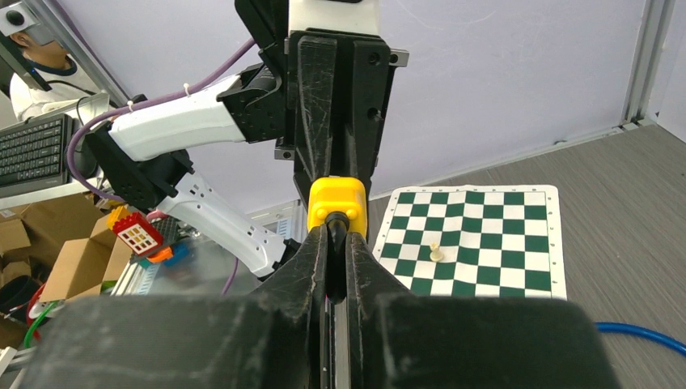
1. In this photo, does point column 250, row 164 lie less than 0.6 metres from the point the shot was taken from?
no
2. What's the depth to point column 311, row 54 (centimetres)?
20.4 centimetres
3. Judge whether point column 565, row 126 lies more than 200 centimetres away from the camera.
no
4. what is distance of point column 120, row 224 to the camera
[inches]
32.2 inches
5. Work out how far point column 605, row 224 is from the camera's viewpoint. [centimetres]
59.4 centimetres
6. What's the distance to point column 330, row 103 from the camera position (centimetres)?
21.0 centimetres
